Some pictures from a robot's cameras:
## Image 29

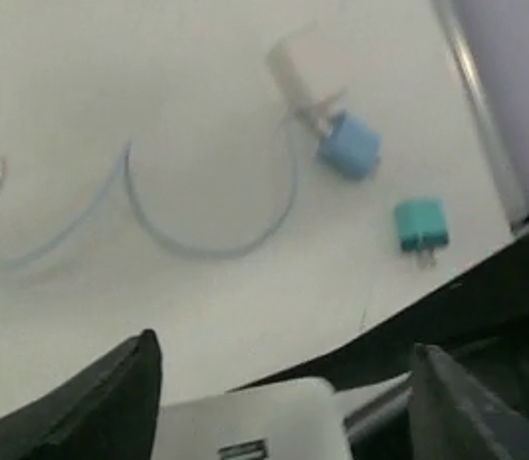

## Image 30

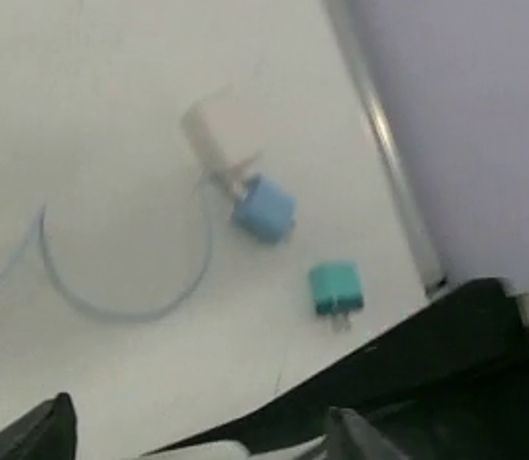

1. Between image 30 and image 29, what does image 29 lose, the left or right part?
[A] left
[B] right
[B]
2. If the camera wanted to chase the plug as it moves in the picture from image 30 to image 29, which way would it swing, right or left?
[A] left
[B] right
[B]
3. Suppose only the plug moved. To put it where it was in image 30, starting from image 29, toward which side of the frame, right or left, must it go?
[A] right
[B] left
[B]
